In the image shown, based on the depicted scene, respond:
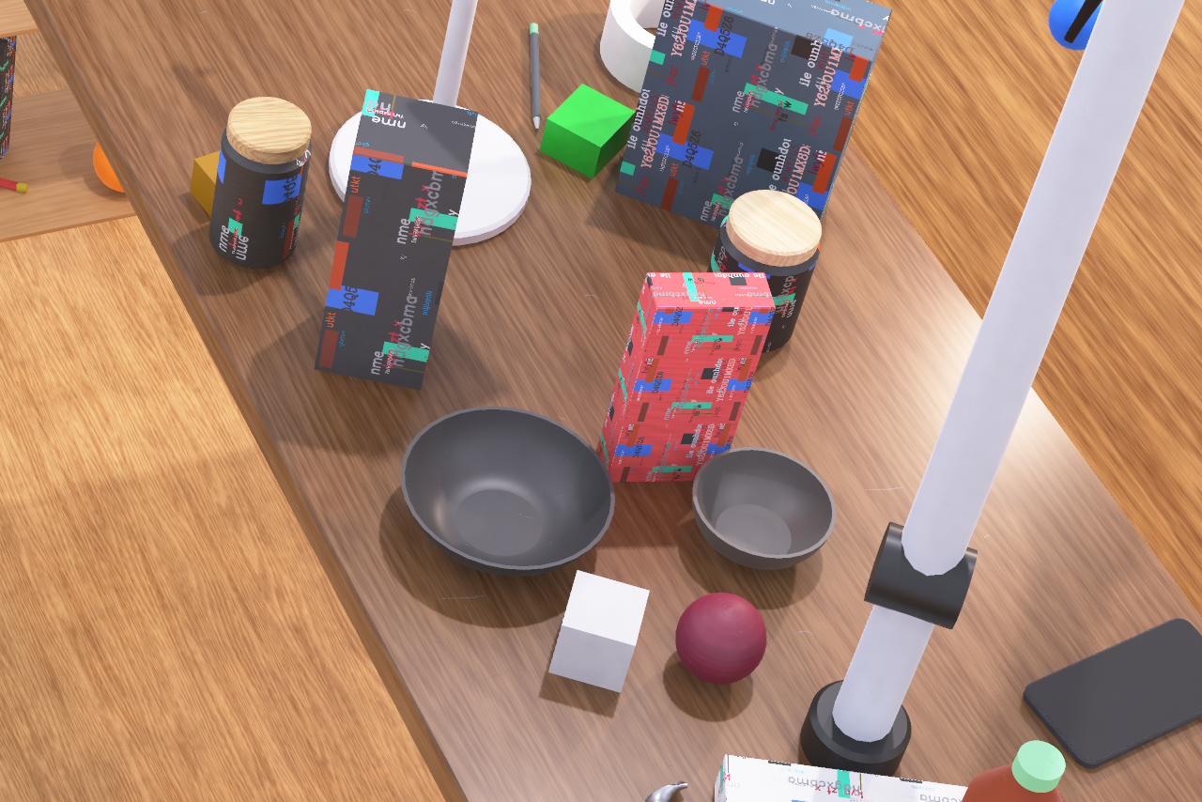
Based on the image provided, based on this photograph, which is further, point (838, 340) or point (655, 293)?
point (838, 340)

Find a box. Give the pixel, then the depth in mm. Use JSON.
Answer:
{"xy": [394, 239], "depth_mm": 2114}

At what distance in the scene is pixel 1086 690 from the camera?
213.1 cm

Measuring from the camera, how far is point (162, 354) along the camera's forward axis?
3.25 m

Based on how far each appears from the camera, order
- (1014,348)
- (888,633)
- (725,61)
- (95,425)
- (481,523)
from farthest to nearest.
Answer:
(95,425)
(725,61)
(481,523)
(888,633)
(1014,348)

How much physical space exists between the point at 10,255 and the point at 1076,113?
6.024 feet

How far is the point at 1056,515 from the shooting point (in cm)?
225.5

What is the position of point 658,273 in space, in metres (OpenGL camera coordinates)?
(0.040, 0.087, -2.087)

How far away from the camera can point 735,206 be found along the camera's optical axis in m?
2.26

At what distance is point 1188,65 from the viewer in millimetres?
2546

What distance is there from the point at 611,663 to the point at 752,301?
0.872ft

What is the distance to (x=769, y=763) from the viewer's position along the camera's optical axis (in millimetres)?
1999

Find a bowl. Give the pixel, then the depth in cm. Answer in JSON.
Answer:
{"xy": [507, 490], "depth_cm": 216.2}

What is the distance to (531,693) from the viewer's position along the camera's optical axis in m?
2.04

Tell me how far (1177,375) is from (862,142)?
507 mm

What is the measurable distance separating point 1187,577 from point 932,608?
84.2 centimetres

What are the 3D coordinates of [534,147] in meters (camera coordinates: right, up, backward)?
(-0.053, 0.201, -2.426)

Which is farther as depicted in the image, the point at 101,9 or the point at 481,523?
the point at 101,9

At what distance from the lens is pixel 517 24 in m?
2.53
